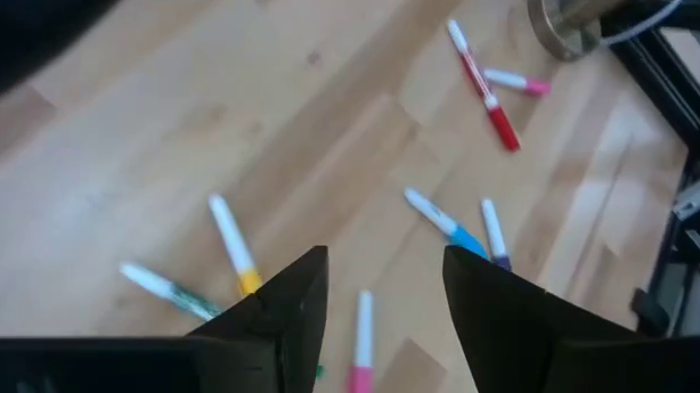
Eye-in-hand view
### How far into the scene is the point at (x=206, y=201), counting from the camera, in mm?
237 mm

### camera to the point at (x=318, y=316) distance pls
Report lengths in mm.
87 mm

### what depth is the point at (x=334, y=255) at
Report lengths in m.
0.264 m

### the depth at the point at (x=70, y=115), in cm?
21.6 cm

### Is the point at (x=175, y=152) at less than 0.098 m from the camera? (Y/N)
N

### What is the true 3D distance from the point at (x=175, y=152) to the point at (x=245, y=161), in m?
0.044 m

